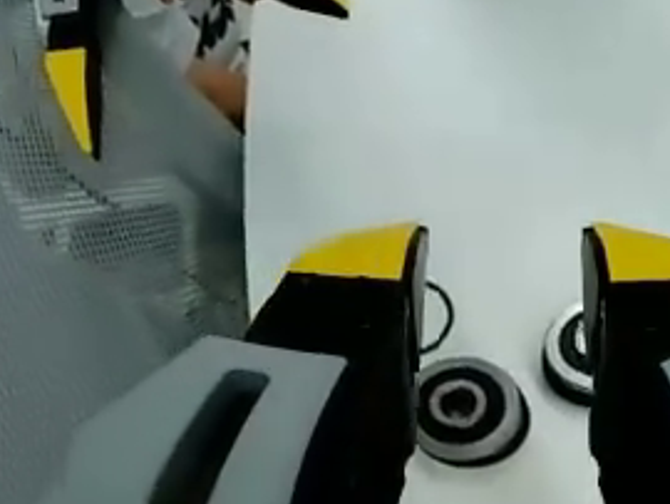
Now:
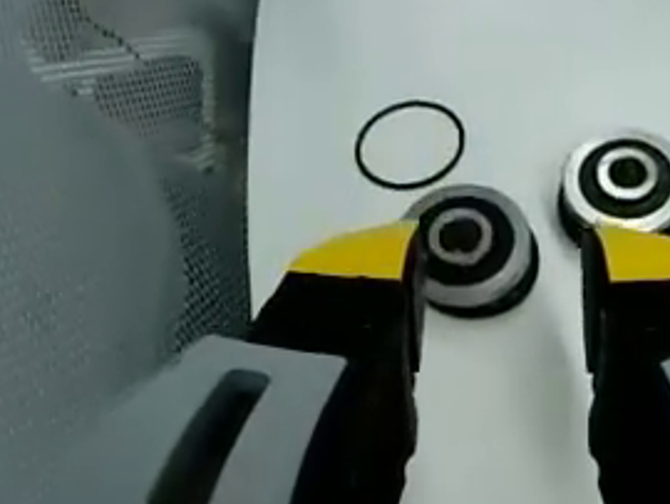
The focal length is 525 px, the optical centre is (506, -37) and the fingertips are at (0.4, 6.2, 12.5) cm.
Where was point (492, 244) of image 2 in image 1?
[486, 408]
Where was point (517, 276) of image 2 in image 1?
[510, 432]
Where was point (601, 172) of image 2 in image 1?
[578, 338]
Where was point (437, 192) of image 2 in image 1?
[434, 364]
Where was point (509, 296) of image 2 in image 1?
[504, 447]
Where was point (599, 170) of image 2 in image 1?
[576, 336]
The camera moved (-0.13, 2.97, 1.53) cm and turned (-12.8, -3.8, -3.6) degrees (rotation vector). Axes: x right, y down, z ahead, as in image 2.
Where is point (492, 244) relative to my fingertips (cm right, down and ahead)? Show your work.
In image 1: (486, 408)
Lens distortion: too large to triangulate
Estimated depth ≈ 13.7 cm
Right of the camera ≈ -0.4 cm
Down from the camera ≈ 8.2 cm
From the fingertips = (right, down, depth) - fingertips = (-0.4, 8.2, 13.7) - (0.4, 6.2, 12.5) = (-0.8, 2.0, 1.2) cm
Would the fingertips close on that exact spot? no
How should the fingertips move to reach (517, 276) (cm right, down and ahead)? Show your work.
In image 1: (510, 432)
Lens distortion: too large to triangulate
Estimated depth ≈ 13.1 cm
Right of the camera ≈ 0.3 cm
Down from the camera ≈ 9.0 cm
From the fingertips = (right, down, depth) - fingertips = (0.3, 9.0, 13.1) - (0.4, 6.2, 12.5) = (-0.1, 2.8, 0.6) cm
Would the fingertips close on that exact spot? no
